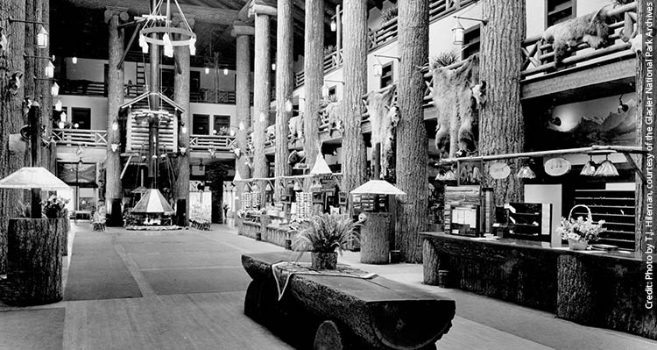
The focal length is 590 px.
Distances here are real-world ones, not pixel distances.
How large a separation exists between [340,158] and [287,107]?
3.68 meters

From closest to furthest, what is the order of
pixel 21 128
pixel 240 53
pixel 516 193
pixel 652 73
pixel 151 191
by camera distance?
pixel 652 73
pixel 516 193
pixel 21 128
pixel 151 191
pixel 240 53

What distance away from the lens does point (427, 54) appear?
14047mm

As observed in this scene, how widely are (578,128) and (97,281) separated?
31.9ft

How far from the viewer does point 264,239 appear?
752 inches

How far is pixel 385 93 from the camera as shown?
1513 cm

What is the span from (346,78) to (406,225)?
5.20 meters

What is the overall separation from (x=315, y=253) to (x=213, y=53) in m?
31.2

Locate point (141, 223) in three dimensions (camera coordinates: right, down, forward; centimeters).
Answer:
(-811, 209, 2552)

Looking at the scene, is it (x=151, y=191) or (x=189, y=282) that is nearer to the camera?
(x=189, y=282)

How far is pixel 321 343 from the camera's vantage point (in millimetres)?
5473

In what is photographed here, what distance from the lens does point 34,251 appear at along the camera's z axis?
26.5 feet

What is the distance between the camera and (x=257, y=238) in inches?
774

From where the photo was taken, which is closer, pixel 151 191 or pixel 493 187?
pixel 493 187

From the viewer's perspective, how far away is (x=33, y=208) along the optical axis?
8.63 m

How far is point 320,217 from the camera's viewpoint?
21.6 ft

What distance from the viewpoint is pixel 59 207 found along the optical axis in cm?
1029

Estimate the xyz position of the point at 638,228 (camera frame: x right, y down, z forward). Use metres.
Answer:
(3.97, 0.68, 7.54)

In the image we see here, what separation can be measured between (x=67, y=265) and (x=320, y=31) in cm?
1156

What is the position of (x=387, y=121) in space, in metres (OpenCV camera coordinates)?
(1.47, -1.33, 14.67)

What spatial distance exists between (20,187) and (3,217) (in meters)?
2.62

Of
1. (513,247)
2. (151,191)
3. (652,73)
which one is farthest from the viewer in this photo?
(151,191)

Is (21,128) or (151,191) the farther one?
(151,191)
